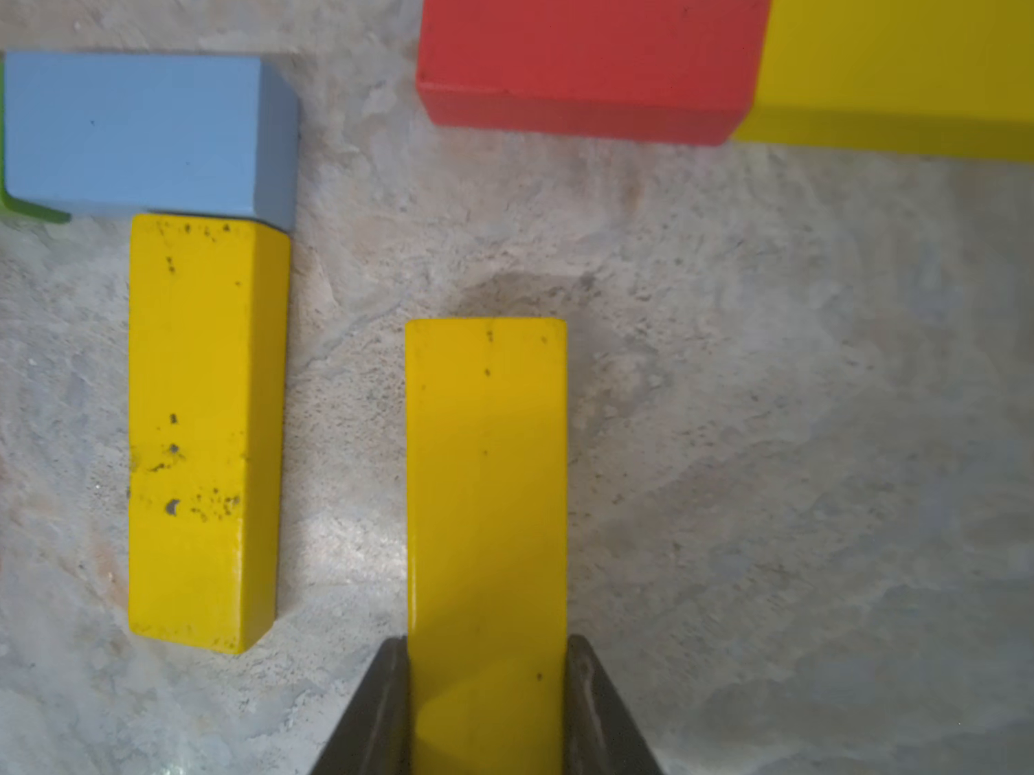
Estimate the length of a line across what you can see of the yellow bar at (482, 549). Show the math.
Physical size: about 2.8 cm
Edge pixels: (408, 549), (565, 549)
Size in the image = 565 - 408 = 157 px
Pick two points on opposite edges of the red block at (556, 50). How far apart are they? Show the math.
Physical size: about 6.1 cm
Edge pixels: (419, 50), (761, 50)
Size in the image = 761 - 419 = 342 px
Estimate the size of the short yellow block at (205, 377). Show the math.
Physical size: about 8.9 cm
Edge pixels: (194, 645), (212, 219)
Size in the image = sqrt((212 - 194)^2 + (645 - 219)^2) = 426 px
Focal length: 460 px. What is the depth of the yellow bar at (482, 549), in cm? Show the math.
Distance = focal length * physical size / size in the image = 460 * 2.8 / 157 = 8.2 cm
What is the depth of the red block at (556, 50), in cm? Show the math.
Distance = focal length * physical size / size in the image = 460 * 6.1 / 342 = 8.2 cm
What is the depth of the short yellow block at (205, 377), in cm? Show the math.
Distance = focal length * physical size / size in the image = 460 * 8.9 / 426 = 9.6 cm
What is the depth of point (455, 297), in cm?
10.5
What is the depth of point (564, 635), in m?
0.08
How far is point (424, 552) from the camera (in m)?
0.08
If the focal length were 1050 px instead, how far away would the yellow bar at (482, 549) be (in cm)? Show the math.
Distance = focal length * physical size / size in the image = 1050 * 2.8 / 157 = 18.7 cm
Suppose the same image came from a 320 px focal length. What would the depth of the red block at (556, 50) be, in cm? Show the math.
Distance = focal length * physical size / size in the image = 320 * 6.1 / 342 = 5.7 cm
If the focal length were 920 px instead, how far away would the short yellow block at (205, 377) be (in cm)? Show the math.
Distance = focal length * physical size / size in the image = 920 * 8.9 / 426 = 19.2 cm
